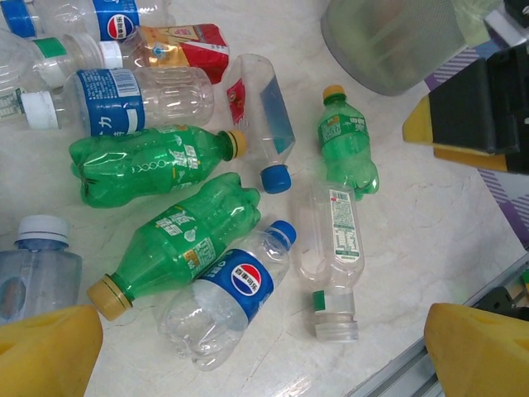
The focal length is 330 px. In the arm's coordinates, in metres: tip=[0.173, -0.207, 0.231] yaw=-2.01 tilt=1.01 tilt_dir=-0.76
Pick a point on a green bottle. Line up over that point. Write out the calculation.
Green bottle: pixel (171, 250)
Where the gripper would land: (142, 352)
Offset right in the picture ≈ 0.001 m
Offset up in the picture ≈ 0.068 m
Picture right, in the arm's axes = (cos(yaw), sin(yaw)) = (cos(-2.01), sin(-2.01)) = (-0.425, -0.905)
Picture up, in the arm's axes = (-sin(yaw), cos(yaw)) = (0.905, -0.425)
Move = offset right × picture right + offset up × picture up = 0.001 × (-0.425, -0.905) + 0.068 × (0.905, -0.425) = (0.061, -0.030) m
Target = tip + move = (0.173, -0.207) + (0.061, -0.030) = (0.234, -0.237) m
Length of the move = √(0.061² + (-0.030)²) = 0.068 m
Lined up before the move (within 0.02 m)? 0.068 ≥ 0.02, so no
